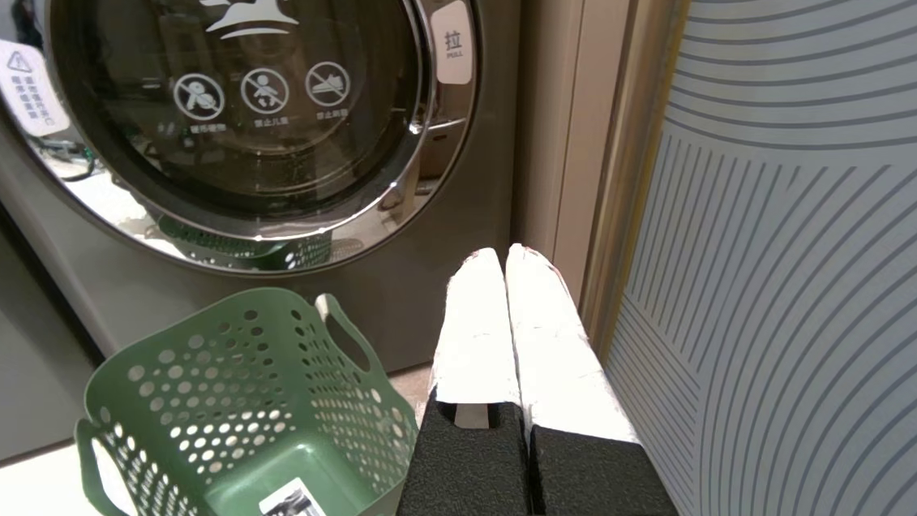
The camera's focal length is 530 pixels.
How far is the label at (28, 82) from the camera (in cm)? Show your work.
True size: about 5.2 cm
Endpoints: (2, 94), (48, 75)
Size in pixels = sqrt((48 - 2)^2 + (94 - 75)^2) = 50 px
Depth = focal length * true size / size in pixels = 530 * 5.2 / 50 = 55.1 cm
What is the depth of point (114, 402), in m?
0.628
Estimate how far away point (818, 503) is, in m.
0.332
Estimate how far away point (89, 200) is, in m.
0.626
